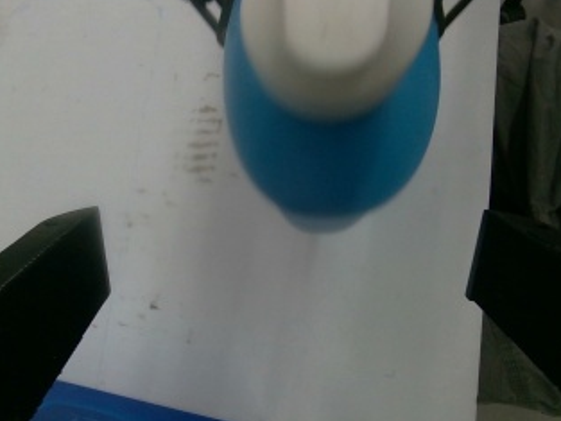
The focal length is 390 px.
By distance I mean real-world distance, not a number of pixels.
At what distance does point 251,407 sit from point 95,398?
12.5 centimetres

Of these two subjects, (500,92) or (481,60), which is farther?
(500,92)

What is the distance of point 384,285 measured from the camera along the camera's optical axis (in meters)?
0.31

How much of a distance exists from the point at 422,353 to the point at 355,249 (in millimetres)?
91

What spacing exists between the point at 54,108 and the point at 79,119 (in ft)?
0.10

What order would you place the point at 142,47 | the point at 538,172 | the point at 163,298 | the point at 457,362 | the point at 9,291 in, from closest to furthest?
1. the point at 9,291
2. the point at 457,362
3. the point at 163,298
4. the point at 142,47
5. the point at 538,172

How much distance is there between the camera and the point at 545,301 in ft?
0.23

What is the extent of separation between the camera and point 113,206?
13.57 inches

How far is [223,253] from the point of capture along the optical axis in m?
0.33

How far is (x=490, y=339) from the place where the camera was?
1.310 feet

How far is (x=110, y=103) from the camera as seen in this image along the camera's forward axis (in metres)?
0.36

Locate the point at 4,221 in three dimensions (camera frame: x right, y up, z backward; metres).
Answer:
(-0.267, -0.010, -0.353)

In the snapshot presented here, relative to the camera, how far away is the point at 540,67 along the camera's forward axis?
1.423 feet

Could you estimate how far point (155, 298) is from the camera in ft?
1.07

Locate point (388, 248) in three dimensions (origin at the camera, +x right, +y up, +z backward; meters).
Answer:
(0.084, -0.030, -0.317)

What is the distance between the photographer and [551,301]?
0.225ft

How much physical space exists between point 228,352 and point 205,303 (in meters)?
0.04

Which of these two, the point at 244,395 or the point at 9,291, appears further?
the point at 244,395

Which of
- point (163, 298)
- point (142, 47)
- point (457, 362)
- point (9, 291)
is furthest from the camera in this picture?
point (142, 47)

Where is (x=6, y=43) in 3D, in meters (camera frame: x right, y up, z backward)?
(-0.291, 0.177, -0.386)

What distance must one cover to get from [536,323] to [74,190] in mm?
370

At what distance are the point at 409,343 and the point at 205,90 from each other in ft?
0.90

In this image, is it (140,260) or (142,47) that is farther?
(142,47)
